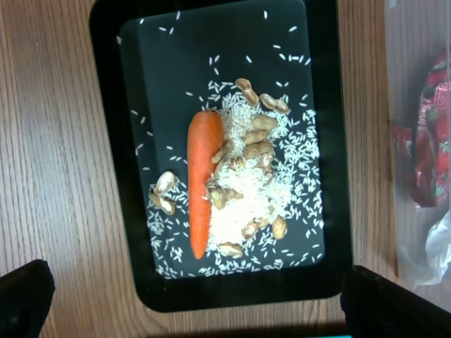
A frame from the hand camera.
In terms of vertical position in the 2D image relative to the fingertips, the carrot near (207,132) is further up.
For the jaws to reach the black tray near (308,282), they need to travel 10.7cm to the right, 15.5cm down and 14.7cm forward.
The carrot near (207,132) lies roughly 17.3cm from the fingertips.
